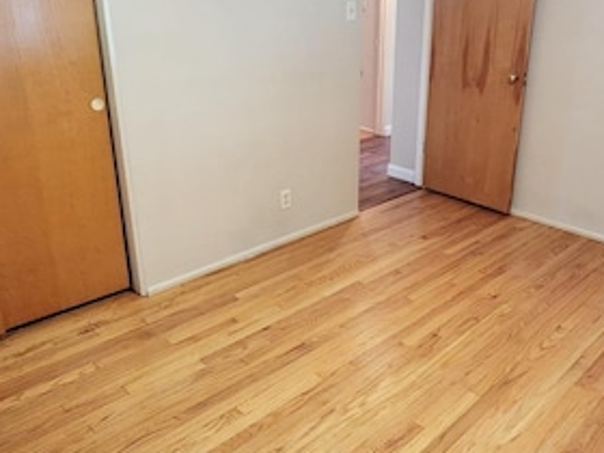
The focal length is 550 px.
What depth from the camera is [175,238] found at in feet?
9.21

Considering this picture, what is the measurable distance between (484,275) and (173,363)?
1.58 m

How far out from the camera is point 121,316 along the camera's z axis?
8.66ft

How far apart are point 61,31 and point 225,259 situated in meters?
1.33

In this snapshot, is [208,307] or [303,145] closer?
[208,307]

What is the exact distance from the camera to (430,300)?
104 inches

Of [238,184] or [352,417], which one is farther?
[238,184]

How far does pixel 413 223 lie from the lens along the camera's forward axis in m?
3.51

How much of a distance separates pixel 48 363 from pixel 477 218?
2520 mm

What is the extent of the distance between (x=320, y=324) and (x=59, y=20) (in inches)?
63.8

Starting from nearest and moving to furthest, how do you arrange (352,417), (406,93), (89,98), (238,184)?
(352,417)
(89,98)
(238,184)
(406,93)

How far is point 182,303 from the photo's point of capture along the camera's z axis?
2717 mm

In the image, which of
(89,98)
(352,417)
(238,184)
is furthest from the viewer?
(238,184)

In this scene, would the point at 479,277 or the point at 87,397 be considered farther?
the point at 479,277

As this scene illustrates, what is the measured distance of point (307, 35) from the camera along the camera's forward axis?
292 centimetres

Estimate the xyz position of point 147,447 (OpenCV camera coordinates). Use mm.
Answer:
(-474, 703, 1908)

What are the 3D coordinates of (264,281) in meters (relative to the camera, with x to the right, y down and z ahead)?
(-0.17, 0.27, 2.88)

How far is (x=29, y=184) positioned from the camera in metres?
2.39

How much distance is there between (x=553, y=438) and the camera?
1801 millimetres

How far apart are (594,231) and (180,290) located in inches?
95.0

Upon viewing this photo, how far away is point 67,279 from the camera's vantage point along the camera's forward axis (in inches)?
103

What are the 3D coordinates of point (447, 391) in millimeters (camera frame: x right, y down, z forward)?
(557, 611, 2048)

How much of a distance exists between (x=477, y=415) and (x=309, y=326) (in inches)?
32.8
